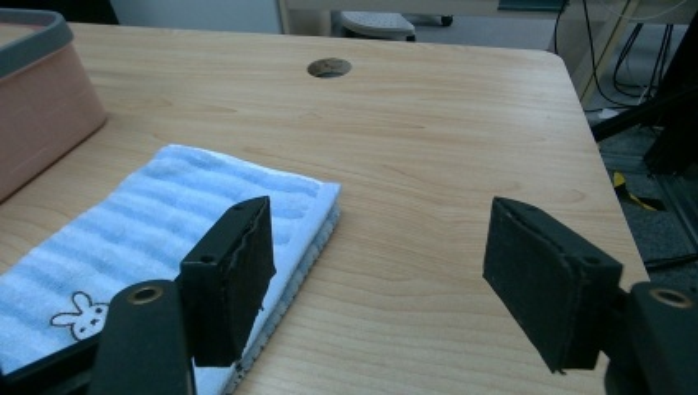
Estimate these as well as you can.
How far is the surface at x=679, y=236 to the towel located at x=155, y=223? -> 48.0 inches
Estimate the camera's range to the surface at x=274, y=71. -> 15.5 inches
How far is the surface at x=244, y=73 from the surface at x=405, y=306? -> 12.6 inches
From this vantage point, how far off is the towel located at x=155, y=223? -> 8.6 inches
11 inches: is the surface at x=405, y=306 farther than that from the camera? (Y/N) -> N
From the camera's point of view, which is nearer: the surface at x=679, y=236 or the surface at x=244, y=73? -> the surface at x=244, y=73
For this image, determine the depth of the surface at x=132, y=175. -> 10.0 inches
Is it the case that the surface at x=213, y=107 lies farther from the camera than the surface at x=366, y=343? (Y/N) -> Y
